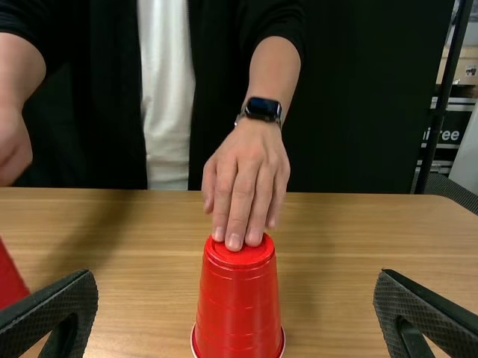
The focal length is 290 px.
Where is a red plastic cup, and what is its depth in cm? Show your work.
Pixel: (237, 318)
Edges: (199, 296), (278, 296)
Size in the image = 278 - 199 = 79 px
True size ~ 6.7 cm
Distance = focal length * true size / size in the image = 290 * 6.7 / 79 = 24.6 cm
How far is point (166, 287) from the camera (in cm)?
36.6
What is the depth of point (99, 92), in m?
0.615
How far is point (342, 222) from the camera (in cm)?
52.2
